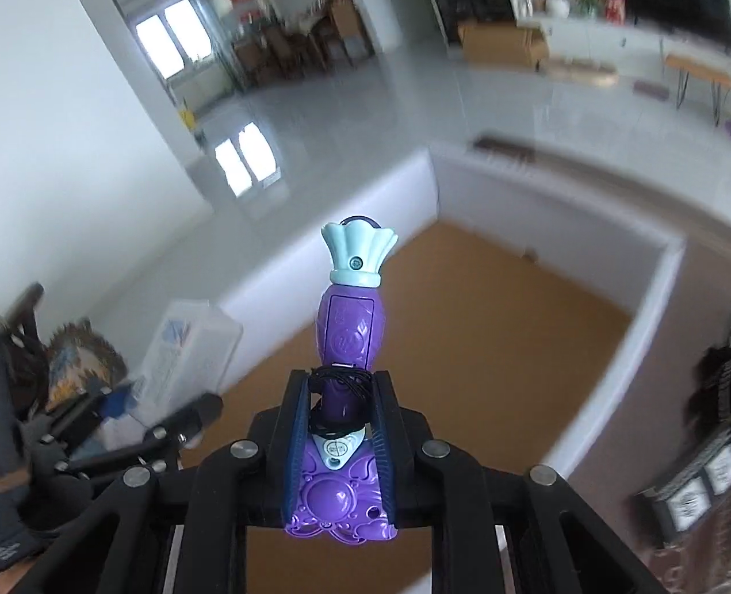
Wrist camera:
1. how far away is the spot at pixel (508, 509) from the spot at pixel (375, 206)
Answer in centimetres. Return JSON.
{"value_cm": 34.7}
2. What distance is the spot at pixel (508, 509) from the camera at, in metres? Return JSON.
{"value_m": 0.066}
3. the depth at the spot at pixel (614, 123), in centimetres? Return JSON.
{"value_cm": 136.4}
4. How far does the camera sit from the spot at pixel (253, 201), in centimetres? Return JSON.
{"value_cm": 181.5}
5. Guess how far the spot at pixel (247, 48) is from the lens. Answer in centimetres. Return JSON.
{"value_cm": 363.4}
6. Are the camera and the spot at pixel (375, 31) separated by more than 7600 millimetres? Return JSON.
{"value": false}
